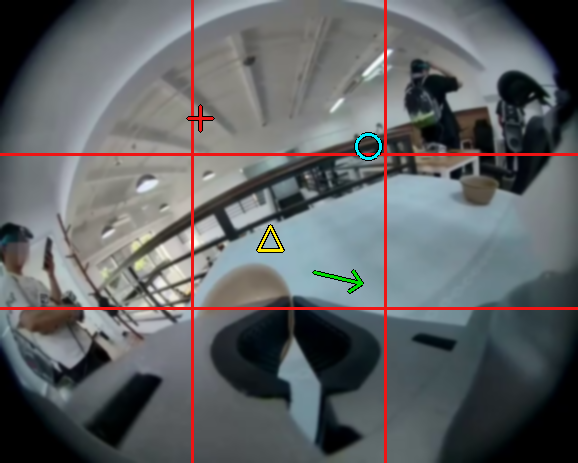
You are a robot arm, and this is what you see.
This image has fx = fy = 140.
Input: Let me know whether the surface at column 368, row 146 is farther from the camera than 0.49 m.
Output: Yes.
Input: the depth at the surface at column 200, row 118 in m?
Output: 2.841 m.
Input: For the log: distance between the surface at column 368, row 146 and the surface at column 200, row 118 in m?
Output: 4.676 m.
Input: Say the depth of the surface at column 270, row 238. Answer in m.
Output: 0.504 m.
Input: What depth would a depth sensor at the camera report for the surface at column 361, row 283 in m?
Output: 0.191 m.
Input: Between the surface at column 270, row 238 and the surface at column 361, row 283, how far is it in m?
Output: 0.365 m.
